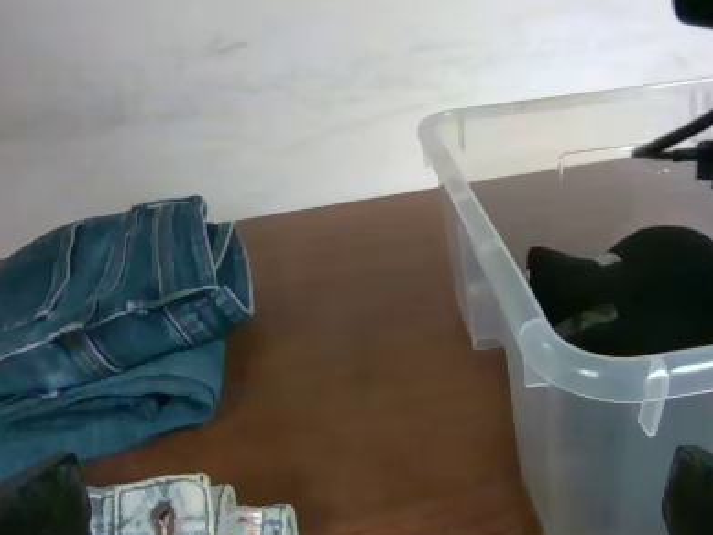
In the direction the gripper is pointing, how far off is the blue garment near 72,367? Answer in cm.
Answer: around 21.1 cm
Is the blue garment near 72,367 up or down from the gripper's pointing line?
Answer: down
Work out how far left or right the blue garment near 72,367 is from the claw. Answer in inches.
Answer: left 7.0 in
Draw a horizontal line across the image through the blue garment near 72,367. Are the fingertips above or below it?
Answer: below
